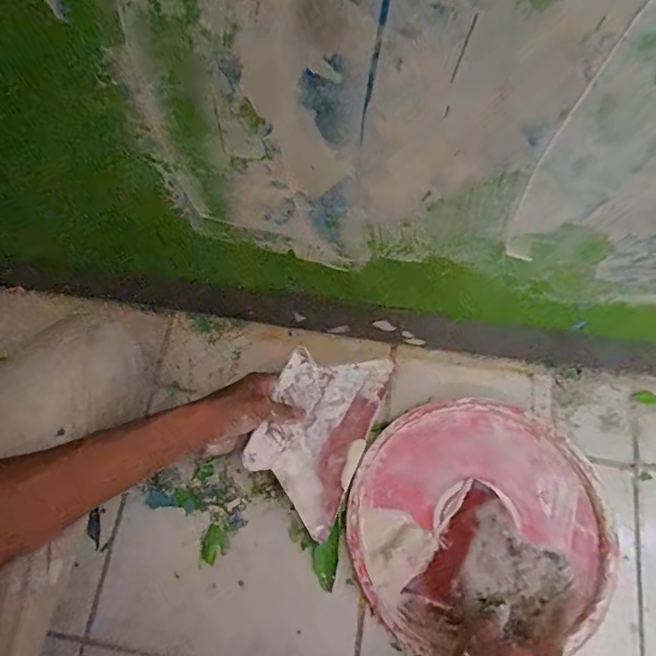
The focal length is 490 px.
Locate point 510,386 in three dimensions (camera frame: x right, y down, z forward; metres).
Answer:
(0.226, 0.075, 0.631)

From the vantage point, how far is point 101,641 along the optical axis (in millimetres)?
500

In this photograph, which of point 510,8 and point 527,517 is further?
point 527,517

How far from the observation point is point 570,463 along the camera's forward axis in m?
0.59

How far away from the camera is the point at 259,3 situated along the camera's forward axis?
0.25 meters

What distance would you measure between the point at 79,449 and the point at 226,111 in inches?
12.33

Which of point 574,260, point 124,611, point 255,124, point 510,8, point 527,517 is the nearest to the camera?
point 510,8

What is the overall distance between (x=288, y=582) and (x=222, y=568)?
77 mm

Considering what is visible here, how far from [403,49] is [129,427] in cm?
37.1

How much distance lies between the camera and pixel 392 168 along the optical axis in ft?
1.14

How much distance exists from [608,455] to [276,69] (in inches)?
22.43

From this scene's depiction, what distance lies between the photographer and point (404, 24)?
25.7 centimetres

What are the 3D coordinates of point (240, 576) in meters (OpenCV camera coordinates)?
(-0.100, 0.284, 0.540)

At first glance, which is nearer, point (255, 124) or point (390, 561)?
point (255, 124)

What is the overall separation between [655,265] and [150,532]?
56.5 centimetres

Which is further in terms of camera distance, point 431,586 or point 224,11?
point 431,586

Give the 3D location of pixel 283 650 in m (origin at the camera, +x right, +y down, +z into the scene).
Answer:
(-0.049, 0.350, 0.513)

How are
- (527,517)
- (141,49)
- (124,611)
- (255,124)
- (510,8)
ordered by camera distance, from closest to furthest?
(510,8)
(141,49)
(255,124)
(124,611)
(527,517)

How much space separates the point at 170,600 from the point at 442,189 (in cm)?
50.5

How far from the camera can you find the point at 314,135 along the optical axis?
1.084 feet

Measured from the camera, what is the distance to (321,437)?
1.834ft

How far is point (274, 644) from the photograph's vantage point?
0.52 metres

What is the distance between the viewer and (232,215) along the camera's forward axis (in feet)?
1.39
